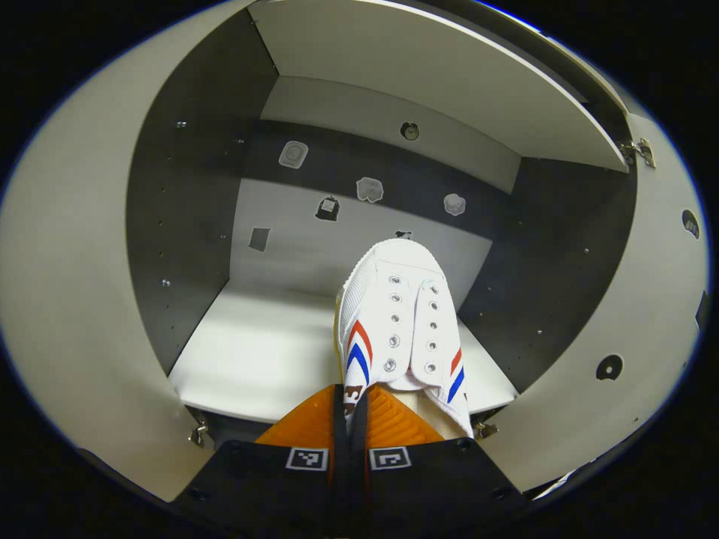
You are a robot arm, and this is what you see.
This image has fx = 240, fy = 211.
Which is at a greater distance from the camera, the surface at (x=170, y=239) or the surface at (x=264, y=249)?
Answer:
surface at (x=264, y=249)
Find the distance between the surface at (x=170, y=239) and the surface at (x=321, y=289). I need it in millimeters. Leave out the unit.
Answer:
300
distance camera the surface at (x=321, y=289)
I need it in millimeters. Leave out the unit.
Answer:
435
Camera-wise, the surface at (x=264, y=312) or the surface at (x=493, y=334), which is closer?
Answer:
surface at (x=264, y=312)
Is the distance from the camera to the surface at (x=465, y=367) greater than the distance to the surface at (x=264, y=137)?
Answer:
Yes
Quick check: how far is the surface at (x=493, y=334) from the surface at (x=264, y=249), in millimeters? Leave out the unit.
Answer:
444
